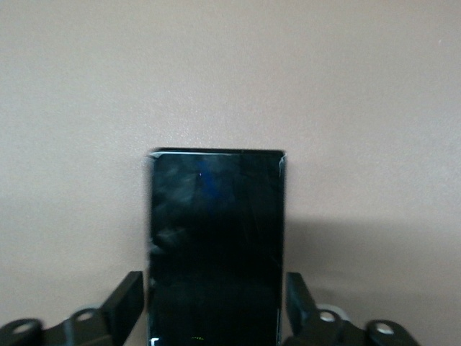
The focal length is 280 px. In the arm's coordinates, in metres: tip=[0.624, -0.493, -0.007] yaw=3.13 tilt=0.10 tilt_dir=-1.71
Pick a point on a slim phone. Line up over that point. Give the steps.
Slim phone: at (217, 246)
Going straight down, the gripper lands at: (215, 281)
Gap right in the image ~ 0.003 m
Gap up in the image ~ 0.026 m
Image right, in the arm's axes = (cos(yaw), sin(yaw)) = (cos(3.13), sin(3.13)) = (-1.000, 0.012)
Image up, in the arm's axes = (-sin(yaw), cos(yaw)) = (-0.012, -1.000)
Move = gap right * image right + gap up * image up = 0.003 * (-1.000, 0.012) + 0.026 * (-0.012, -1.000) = (-0.003, -0.026) m
Target = tip + move = (0.624, -0.493) + (-0.003, -0.026) = (0.621, -0.519) m
Length of the move = sqrt((-0.003)**2 + (-0.026)**2) = 0.026 m
Lined up to begin with (within 0.02 m)? 0.026 >= 0.02, so no
